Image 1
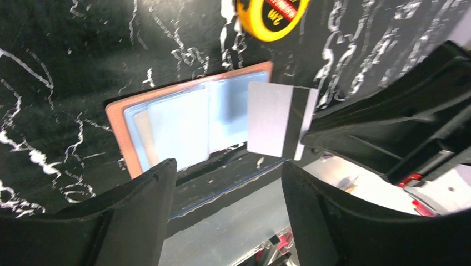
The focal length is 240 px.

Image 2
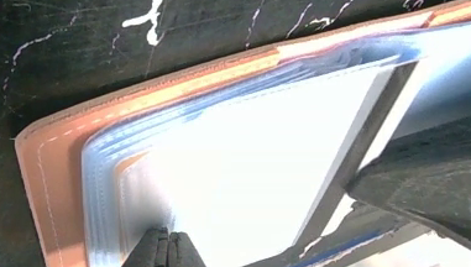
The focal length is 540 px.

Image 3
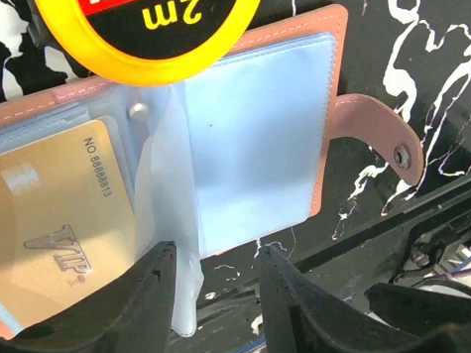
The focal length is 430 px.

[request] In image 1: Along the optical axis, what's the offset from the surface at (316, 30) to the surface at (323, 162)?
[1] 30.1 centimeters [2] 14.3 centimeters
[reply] [1]
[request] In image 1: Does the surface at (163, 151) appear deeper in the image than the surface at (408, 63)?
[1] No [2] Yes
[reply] [1]
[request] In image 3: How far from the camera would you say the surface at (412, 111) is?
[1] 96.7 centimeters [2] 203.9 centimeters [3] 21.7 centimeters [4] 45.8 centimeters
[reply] [3]
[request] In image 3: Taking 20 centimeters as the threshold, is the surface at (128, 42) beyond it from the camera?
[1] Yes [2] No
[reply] [2]
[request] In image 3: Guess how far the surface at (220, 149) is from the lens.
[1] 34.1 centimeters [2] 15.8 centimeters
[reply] [2]
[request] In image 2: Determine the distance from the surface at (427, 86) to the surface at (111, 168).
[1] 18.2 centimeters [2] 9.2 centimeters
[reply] [2]
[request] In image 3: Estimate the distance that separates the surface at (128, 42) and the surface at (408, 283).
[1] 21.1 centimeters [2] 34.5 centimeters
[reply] [2]
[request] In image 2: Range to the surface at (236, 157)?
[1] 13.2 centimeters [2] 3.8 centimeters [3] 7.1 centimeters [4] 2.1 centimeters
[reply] [1]
